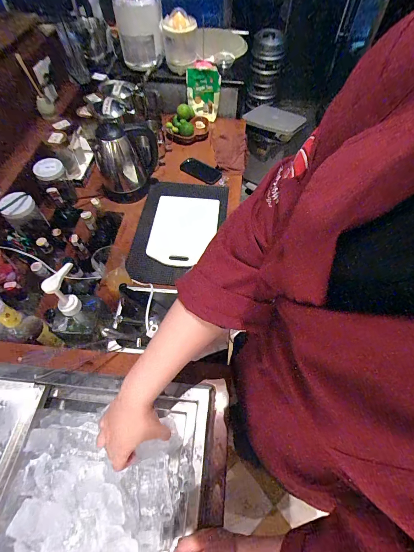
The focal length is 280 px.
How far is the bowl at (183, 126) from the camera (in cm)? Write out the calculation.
Opposite edges: (163, 125), (208, 125)
True size across the view ~ 19.6 cm
Size in the image = 208 - 163 = 45 px
Depth = focal length * true size / size in the image = 280 * 19.6 / 45 = 122.0 cm
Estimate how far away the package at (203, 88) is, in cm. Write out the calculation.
Opposite edges: (203, 60), (203, 117)
True size across the view ~ 25.1 cm
Size in the image = 117 - 60 = 57 px
Depth = focal length * true size / size in the image = 280 * 25.1 / 57 = 123.3 cm
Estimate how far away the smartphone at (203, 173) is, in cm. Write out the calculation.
Opposite edges: (182, 162), (219, 180)
True size across the view ~ 16.4 cm
Size in the image = sqrt((219 - 182)**2 + (180 - 162)**2) = 41 px
Depth = focal length * true size / size in the image = 280 * 16.4 / 41 = 112.0 cm
